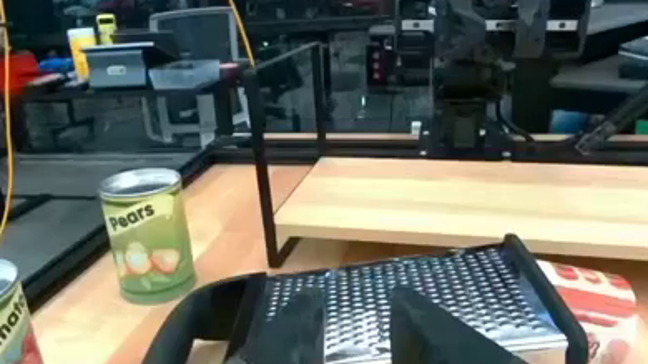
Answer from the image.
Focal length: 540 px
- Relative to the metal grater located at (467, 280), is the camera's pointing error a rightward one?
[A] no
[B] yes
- [A]
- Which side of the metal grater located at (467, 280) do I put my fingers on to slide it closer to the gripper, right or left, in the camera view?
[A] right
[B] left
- [A]
